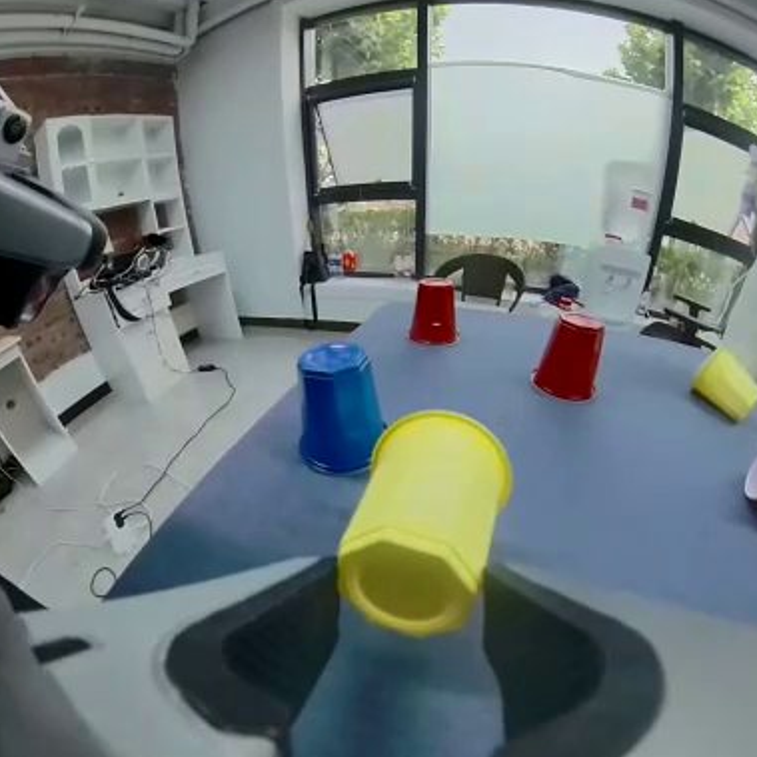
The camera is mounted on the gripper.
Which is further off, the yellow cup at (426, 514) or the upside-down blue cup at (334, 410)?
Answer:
the upside-down blue cup
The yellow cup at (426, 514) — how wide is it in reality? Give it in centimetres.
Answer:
around 4.7 cm
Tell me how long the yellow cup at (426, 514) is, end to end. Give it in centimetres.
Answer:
around 8.4 cm
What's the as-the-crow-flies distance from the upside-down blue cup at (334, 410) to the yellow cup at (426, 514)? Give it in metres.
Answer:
around 0.118 m
